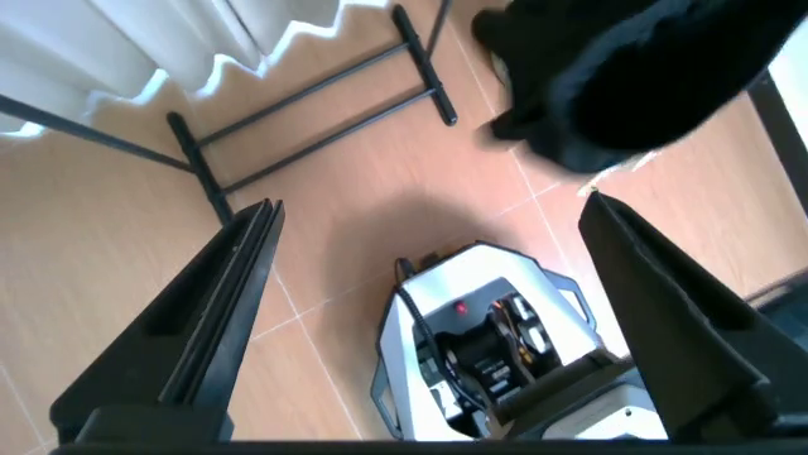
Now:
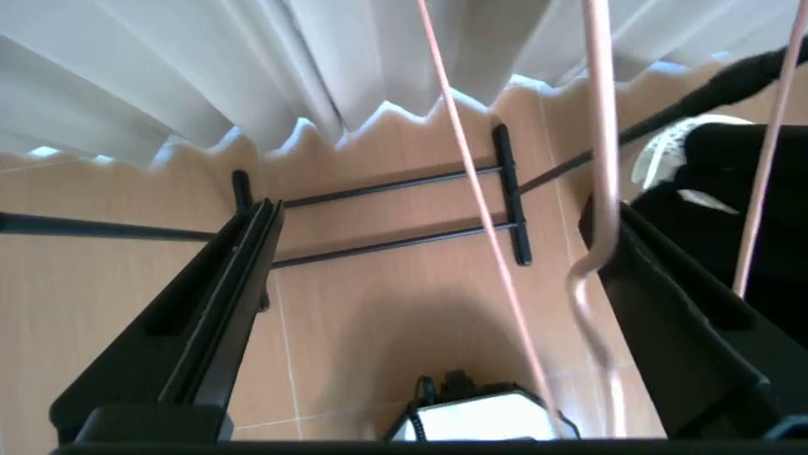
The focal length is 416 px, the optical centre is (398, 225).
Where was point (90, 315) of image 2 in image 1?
[75, 285]
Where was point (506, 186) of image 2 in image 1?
[416, 57]
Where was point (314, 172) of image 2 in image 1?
[242, 95]
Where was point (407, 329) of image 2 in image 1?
[368, 209]
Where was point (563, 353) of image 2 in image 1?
[506, 189]
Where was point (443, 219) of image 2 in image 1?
[371, 104]
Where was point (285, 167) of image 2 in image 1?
[215, 101]
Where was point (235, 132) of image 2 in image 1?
[159, 75]
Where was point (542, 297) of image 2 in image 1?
[475, 148]
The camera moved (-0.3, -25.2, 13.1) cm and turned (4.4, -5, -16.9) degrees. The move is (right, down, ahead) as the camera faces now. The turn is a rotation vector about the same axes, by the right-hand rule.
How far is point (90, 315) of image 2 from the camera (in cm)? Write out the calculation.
Match in image 1: (75, 285)
Lens distortion: small
Without the rotation = (75, 285) rotated by (-4.4, 5, 16.9) degrees = (120, 226)
Disparity in y = 226 - 315 = -89 px
Pixels from centre = 226 - 225 = 1 px
Depth = (focal length * move down - pixels from centre * move ahead) / disparity = (416 * (-25.2) - 1 * 13.1) / (-89) = (-10483.2 - 13.1) / (-89) = -10496.3 / (-89) = 117.9 cm
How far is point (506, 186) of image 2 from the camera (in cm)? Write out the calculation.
Match in image 1: (416, 57)
Lens distortion: small
Without the rotation = (416, 57) rotated by (-4.4, 5, 16.9) degrees = (494, 108)
Disparity in y = 108 - 186 = -78 px
Pixels from centre = 108 - 225 = -117 px
Depth = (focal length * move down - pixels from centre * move ahead) / disparity = (416 * (-25.2) - (-117) * 13.1) / (-78) = (-10483.2 - (-1532.7)) / (-78) = -8950.5 / (-78) = 114.8 cm
